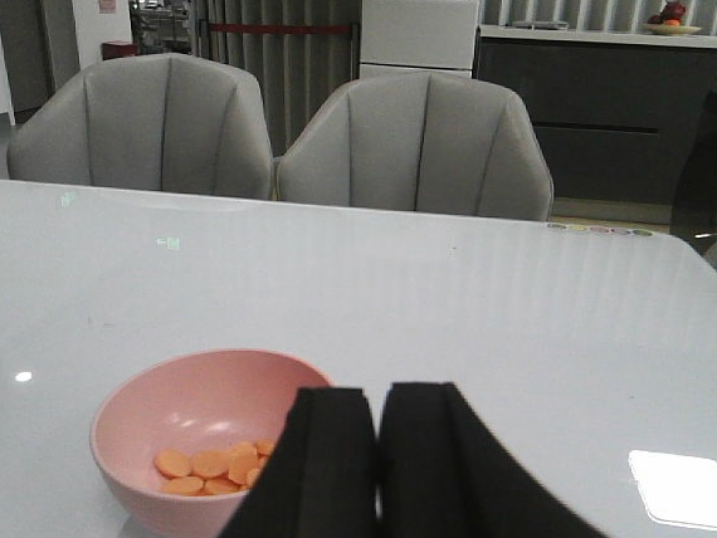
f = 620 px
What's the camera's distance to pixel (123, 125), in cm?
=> approximately 117.9 cm
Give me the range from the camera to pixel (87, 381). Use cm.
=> approximately 46.7 cm
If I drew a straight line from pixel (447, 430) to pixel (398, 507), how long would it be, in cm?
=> approximately 1.9 cm
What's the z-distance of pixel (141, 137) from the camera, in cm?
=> approximately 118.9 cm
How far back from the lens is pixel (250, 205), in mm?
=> approximately 882 mm
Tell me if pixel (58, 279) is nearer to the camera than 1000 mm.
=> yes
